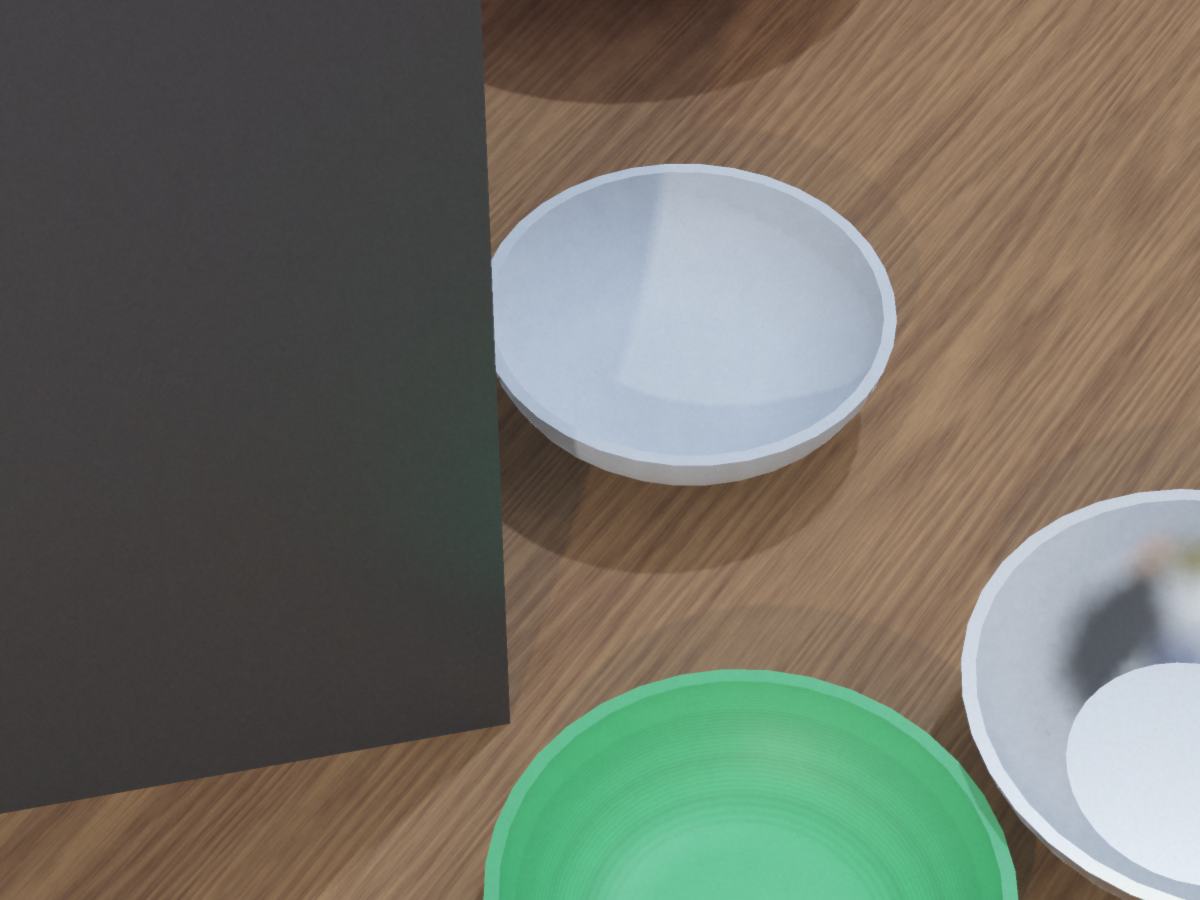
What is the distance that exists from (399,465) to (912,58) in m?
0.277

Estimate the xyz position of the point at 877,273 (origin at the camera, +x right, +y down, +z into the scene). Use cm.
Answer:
(6.7, -4.3, 61.0)

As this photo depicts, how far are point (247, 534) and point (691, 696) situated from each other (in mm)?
105

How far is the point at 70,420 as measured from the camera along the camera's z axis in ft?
1.500

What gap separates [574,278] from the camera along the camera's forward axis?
0.633 metres

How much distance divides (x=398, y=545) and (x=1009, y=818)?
14.7 centimetres

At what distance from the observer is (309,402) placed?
0.467 meters

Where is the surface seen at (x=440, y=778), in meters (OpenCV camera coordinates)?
(-0.035, 0.071, 0.550)

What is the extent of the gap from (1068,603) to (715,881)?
102 mm

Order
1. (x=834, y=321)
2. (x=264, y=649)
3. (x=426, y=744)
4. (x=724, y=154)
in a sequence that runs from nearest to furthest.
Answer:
(x=264, y=649)
(x=426, y=744)
(x=834, y=321)
(x=724, y=154)

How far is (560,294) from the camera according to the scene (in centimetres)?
63.0

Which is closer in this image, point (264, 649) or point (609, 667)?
point (264, 649)

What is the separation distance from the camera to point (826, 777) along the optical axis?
1.765 ft

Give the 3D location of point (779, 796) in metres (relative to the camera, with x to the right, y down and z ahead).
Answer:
(0.038, 0.074, 0.540)

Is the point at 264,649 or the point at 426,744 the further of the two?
the point at 426,744

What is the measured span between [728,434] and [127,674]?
0.165 metres

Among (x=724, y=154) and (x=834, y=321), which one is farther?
(x=724, y=154)

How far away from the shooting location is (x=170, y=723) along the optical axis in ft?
1.747

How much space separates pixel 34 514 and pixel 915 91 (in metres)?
0.315

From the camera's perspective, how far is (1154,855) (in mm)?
533

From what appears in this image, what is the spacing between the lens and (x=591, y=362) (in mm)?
625

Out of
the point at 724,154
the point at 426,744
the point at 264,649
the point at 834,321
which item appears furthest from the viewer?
the point at 724,154

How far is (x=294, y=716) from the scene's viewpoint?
540 mm
